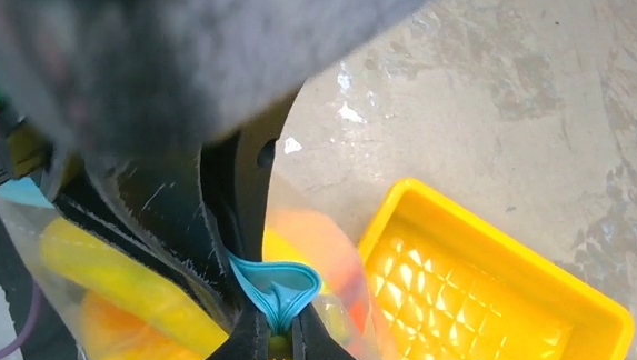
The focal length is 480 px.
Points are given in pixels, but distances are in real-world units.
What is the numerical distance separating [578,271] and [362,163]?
246 mm

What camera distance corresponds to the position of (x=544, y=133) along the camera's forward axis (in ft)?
1.767

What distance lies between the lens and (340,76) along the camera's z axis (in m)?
0.517

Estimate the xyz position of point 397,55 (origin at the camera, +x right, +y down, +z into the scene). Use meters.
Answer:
(0.083, -0.133, 0.535)

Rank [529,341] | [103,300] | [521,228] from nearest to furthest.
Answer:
[103,300], [529,341], [521,228]

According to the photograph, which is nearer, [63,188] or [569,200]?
[63,188]

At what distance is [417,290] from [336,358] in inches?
15.59

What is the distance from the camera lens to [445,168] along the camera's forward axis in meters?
0.507

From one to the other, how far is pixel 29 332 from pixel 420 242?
1.202ft

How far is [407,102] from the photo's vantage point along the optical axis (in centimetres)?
52.1

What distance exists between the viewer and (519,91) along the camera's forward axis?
54.8 centimetres

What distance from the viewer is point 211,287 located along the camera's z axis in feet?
0.430

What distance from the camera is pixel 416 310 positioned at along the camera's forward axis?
18.12 inches

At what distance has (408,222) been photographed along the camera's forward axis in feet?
1.557

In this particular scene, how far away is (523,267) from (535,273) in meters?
0.012

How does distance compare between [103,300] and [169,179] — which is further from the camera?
[103,300]

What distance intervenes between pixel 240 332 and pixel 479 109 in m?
0.484

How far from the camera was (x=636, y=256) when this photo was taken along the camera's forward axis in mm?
516

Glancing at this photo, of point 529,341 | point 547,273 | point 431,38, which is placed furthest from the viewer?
point 431,38

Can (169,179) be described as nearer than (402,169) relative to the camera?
Yes

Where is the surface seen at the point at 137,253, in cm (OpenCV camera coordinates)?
(-5.8, 2.4, 15.1)

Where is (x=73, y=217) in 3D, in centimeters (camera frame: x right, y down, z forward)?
(-7.3, 1.1, 13.9)

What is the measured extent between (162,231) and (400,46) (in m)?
0.478
